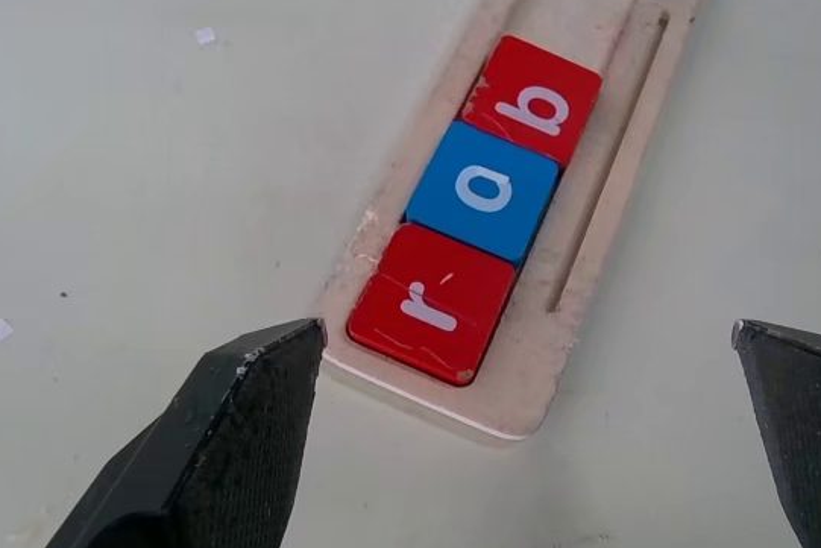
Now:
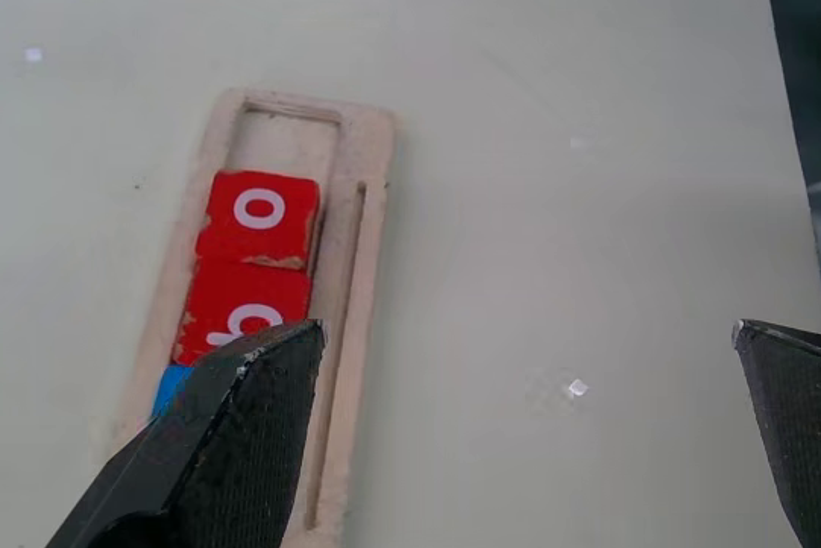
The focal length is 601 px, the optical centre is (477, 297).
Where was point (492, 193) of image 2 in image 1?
[794, 57]
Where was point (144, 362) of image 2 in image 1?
[432, 119]
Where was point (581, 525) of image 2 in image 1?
out of view
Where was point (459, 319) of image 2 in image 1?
[734, 168]
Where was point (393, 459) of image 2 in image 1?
[641, 278]
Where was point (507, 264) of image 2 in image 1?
[795, 131]
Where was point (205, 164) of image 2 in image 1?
out of view
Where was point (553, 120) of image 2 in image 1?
out of view
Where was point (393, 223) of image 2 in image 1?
[687, 60]
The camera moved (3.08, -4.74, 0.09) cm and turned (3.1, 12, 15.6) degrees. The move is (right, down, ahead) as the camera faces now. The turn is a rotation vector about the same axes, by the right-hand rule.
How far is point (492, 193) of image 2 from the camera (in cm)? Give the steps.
Same point in image 1: (794, 57)
Lens distortion: small
Without the rotation = (794, 57) rotated by (-3.1, -12, -15.6) degrees = (581, 56)
Shift in y = 56 − 193 = -137 px
Pixels from centre = 56 − 297 = -241 px
Depth = (focal length × move down − pixels from centre × move ahead) ÷ shift = (601 × (-4.74) − (-241) × 0.09) ÷ (-137) = (-2848.74 − (-21.69)) ÷ (-137) = -2827.05 ÷ (-137) = 20.6 cm
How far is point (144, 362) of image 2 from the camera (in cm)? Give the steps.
Same point in image 1: (432, 119)
Lens distortion: small
Without the rotation = (432, 119) rotated by (-3.1, -12, -15.6) degrees = (260, 183)
Shift in y = 183 − 362 = -179 px
Pixels from centre = 183 − 297 = -114 px
Depth = (focal length × move down − pixels from centre × move ahead) ÷ shift = (601 × (-4.74) − (-114) × 0.09) ÷ (-179) = (-2848.74 − (-10.26)) ÷ (-179) = -2838.48 ÷ (-179) = 15.9 cm
